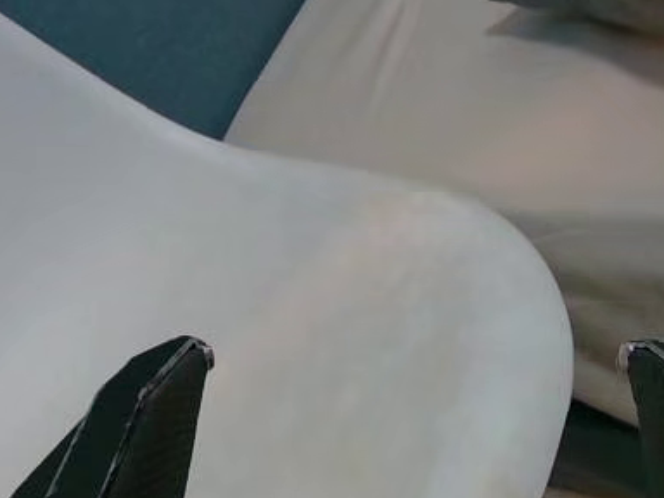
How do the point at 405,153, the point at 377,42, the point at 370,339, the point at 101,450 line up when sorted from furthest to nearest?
1. the point at 377,42
2. the point at 405,153
3. the point at 370,339
4. the point at 101,450

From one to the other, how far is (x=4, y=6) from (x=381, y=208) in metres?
0.296

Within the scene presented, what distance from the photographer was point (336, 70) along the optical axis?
60.8cm

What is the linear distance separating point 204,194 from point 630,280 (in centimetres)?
29.2

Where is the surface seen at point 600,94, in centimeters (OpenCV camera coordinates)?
(15.8, -9.1, 40.7)

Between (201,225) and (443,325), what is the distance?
8.48 inches

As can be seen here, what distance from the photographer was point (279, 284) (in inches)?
16.90

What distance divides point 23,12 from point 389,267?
12.56 inches

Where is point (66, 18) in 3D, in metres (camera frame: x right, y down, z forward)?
(-0.191, -0.166, 0.523)

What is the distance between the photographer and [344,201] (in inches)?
17.27

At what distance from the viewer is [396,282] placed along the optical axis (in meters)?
0.379

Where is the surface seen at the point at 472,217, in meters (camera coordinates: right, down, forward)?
(0.076, -0.017, 0.378)

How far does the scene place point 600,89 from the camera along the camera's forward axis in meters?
0.410

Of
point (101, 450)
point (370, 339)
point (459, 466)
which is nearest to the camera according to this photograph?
point (101, 450)

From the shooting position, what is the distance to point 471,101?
47.5cm

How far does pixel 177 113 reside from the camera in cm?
60.3

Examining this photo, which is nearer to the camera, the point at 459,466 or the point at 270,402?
the point at 459,466

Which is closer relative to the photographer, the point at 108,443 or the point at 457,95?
the point at 108,443

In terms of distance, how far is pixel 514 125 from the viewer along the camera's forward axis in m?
0.434

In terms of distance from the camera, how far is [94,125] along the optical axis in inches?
19.71

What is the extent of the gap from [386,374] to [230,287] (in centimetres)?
14.3

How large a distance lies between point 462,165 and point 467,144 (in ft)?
0.062

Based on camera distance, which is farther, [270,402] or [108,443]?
[270,402]
